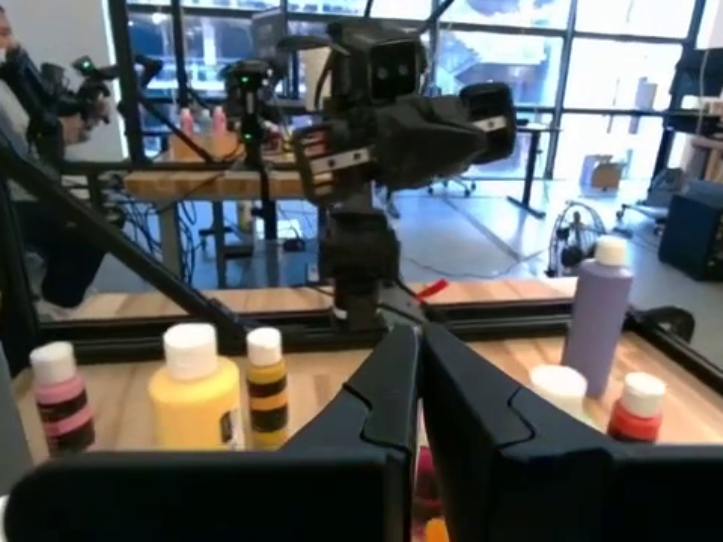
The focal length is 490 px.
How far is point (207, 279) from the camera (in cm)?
259.5
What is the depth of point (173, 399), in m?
0.26
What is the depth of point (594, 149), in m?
4.88
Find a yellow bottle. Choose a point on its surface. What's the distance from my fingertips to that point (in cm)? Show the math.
Where the fingertips would meet: at (428, 348), depth ≈ 10.9 cm
Yellow bottle: at (195, 384), depth ≈ 26.7 cm
Ahead = object depth - fingertip depth = 26.7 - 10.9 = 15.8 cm
Right of the fingertips ≈ -11.2 cm
Down from the fingertips ≈ 4.7 cm
Total distance = √(ahead² + right² + down²) = √(15.8² + (-11.2)² + 4.7²) = 19.9 cm
